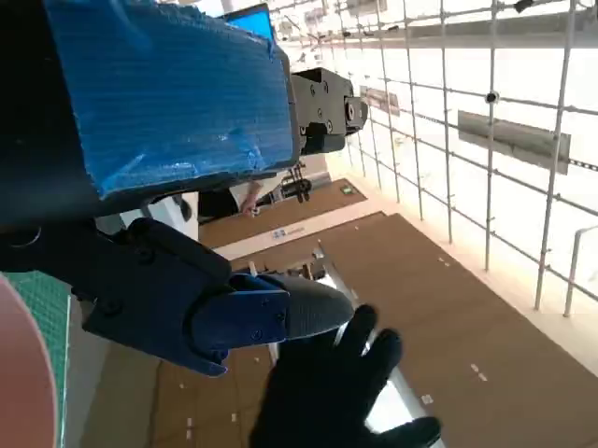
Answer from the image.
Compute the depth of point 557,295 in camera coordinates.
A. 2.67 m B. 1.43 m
A
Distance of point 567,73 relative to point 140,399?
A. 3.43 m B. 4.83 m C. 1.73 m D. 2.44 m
A
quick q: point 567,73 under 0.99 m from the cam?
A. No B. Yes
A
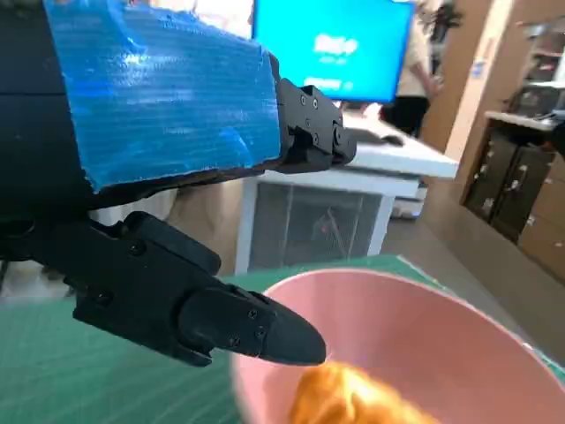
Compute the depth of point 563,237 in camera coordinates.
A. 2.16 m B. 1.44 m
A
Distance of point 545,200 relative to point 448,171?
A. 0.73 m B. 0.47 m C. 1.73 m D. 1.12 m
C
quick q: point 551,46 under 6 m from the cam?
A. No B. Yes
B
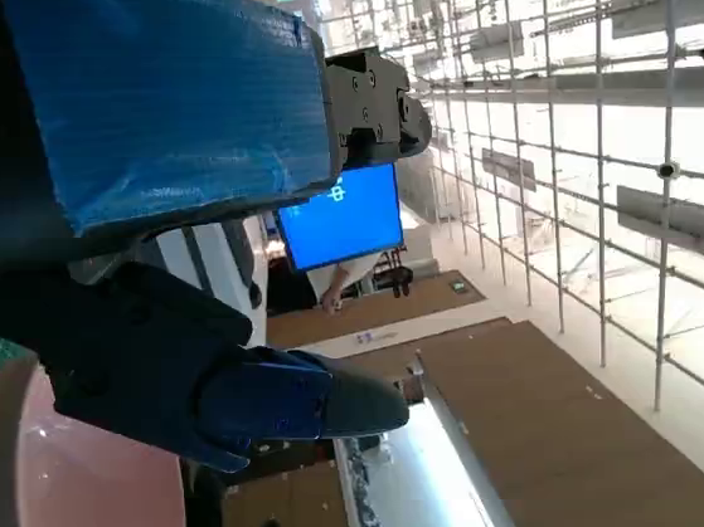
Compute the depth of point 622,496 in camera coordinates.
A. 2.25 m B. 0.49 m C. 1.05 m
A
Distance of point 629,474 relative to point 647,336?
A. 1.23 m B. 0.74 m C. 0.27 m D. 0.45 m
A
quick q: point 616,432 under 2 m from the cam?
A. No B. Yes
A
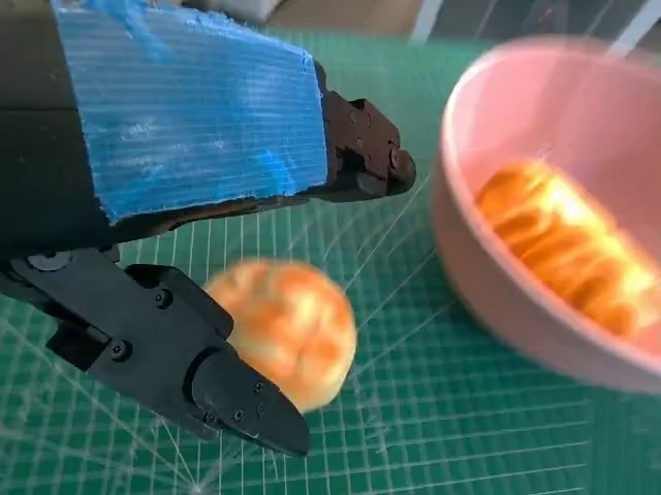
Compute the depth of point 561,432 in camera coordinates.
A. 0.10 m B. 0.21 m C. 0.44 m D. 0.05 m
B
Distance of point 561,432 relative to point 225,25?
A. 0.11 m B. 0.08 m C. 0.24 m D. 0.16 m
C
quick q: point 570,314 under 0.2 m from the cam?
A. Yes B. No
A
